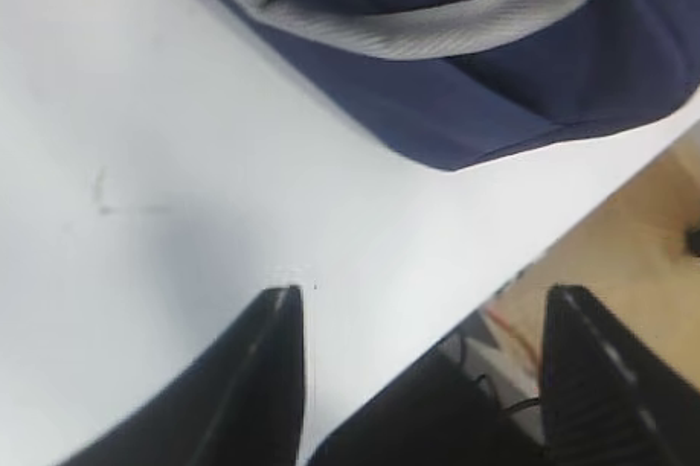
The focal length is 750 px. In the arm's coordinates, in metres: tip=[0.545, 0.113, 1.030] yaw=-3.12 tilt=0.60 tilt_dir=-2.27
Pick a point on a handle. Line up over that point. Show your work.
Handle: at (427, 23)
Going straight down, the gripper lands at: (196, 245)
Gap right in the picture ≈ 0.042 m
Gap up in the picture ≈ 0.074 m
Picture right, in the arm's axes = (cos(yaw), sin(yaw)) = (cos(-3.12), sin(-3.12)) = (-1.000, -0.022)
Picture up, in the arm's axes = (-sin(yaw), cos(yaw)) = (0.022, -1.000)
Move = gap right · picture right + gap up · picture up = 0.042 · (-1.000, -0.022) + 0.074 · (0.022, -1.000) = (-0.040, -0.075) m
New position = tip + move = (0.545, 0.113) + (-0.040, -0.075) = (0.505, 0.038) m
Length of the move = √((-0.040)² + (-0.075)²) = 0.085 m
Lined up before the move (within 0.02 m)? 0.085 ≥ 0.02, so no
